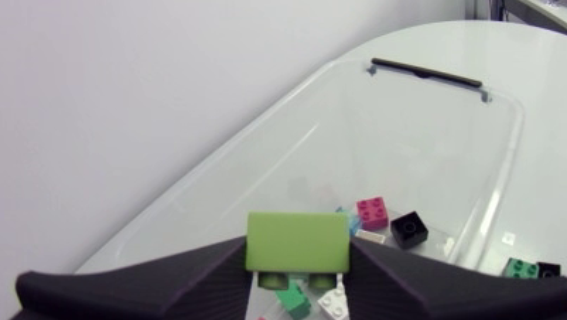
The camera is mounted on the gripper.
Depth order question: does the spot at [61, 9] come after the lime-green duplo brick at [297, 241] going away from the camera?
yes
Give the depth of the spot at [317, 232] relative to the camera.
9.2 cm
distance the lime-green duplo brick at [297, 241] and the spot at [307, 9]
60.5 cm
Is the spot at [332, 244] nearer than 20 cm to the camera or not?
yes
